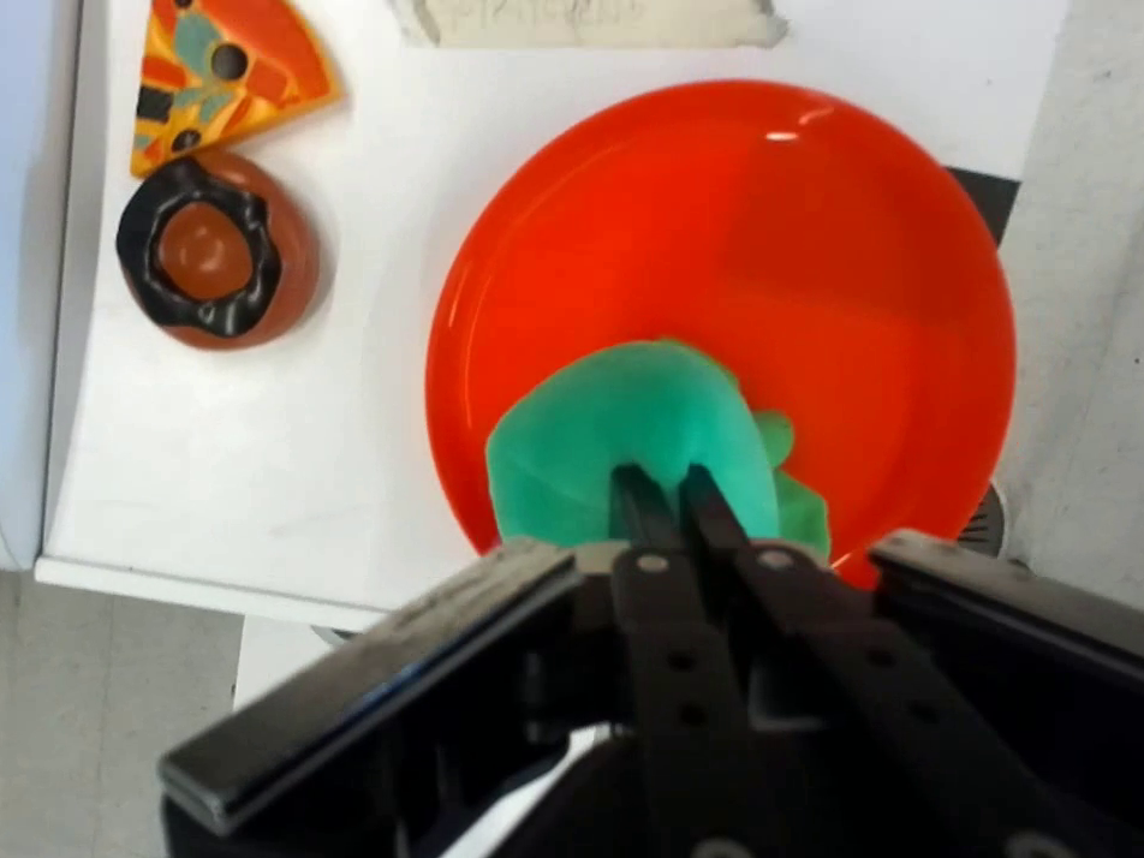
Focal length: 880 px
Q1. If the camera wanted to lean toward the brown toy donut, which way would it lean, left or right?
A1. left

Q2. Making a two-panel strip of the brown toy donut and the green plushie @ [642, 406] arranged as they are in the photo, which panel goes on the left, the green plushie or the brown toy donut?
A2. the brown toy donut

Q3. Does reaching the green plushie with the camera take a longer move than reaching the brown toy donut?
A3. no

